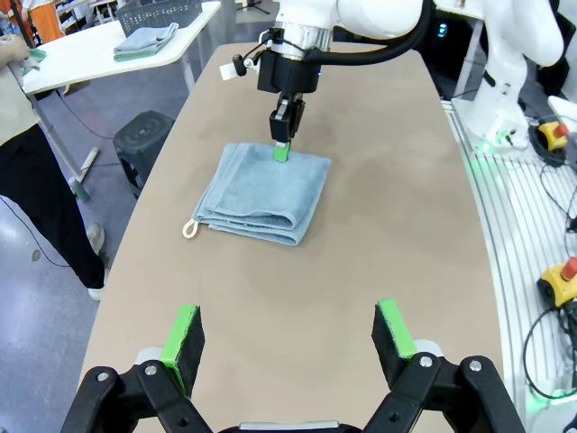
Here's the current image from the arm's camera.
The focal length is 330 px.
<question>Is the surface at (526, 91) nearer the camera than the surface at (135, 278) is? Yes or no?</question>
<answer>no</answer>
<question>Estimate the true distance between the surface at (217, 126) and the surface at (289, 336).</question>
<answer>0.447 metres</answer>
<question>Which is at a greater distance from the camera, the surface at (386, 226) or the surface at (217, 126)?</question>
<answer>the surface at (217, 126)</answer>
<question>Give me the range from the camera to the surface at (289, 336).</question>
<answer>0.407 metres</answer>
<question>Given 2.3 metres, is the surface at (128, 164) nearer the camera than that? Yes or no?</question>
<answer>yes</answer>
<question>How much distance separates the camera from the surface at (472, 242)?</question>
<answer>0.465 metres</answer>
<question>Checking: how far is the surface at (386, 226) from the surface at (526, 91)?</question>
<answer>3.034 metres</answer>
